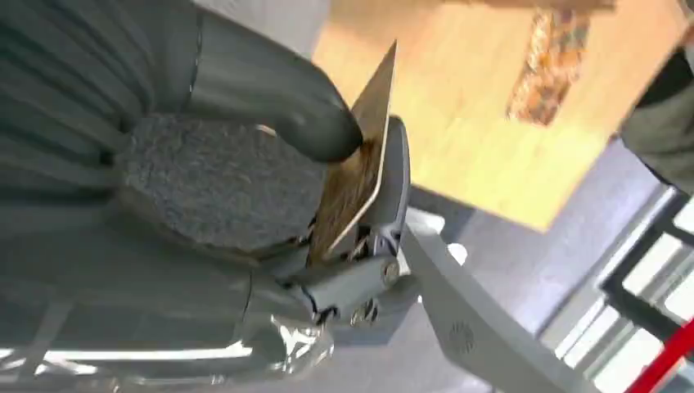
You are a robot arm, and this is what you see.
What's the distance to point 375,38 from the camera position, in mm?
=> 263 mm
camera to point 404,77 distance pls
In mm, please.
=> 289 mm
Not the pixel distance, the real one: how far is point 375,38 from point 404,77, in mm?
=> 42 mm
